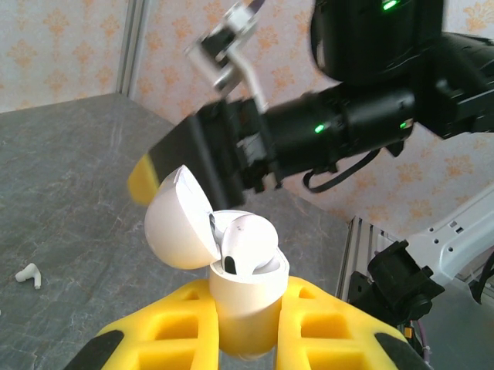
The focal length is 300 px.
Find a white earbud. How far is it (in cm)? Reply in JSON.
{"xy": [249, 242], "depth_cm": 8.1}
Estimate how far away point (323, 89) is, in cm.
67.8
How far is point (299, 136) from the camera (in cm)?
21.1
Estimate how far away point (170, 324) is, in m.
0.072
